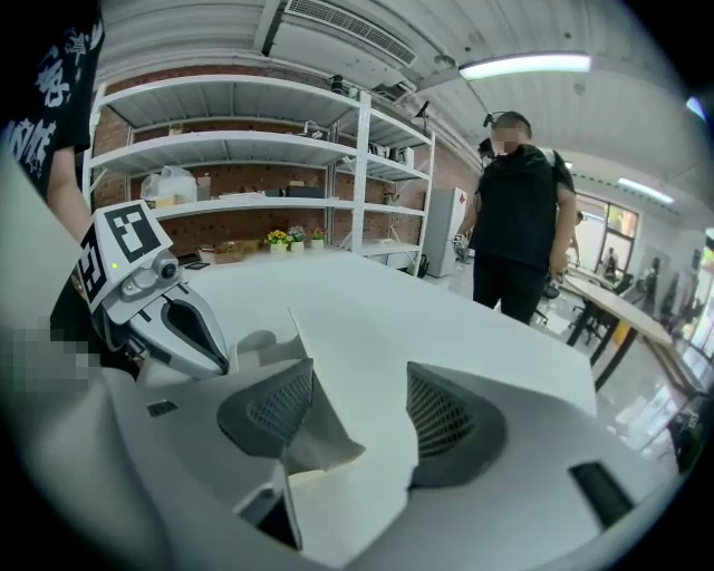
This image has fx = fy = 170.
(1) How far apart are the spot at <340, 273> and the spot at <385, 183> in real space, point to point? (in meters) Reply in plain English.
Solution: Going straight from the spot at <340, 273> to the spot at <385, 183> covers 2.181 m.
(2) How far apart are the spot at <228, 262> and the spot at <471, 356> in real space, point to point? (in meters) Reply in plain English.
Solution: Going straight from the spot at <228, 262> to the spot at <471, 356> covers 1.366 m.
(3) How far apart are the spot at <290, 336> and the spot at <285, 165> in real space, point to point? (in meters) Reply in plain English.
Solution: Going straight from the spot at <290, 336> to the spot at <285, 165> covers 1.815 m.
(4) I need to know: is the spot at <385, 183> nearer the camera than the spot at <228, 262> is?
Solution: No
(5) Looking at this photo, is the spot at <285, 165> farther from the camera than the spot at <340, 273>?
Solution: Yes
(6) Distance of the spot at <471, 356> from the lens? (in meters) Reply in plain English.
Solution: The camera is separated from the spot at <471, 356> by 0.198 m.
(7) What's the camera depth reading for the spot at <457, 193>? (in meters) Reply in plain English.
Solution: Looking through the camera, the spot at <457, 193> is about 2.207 m away.
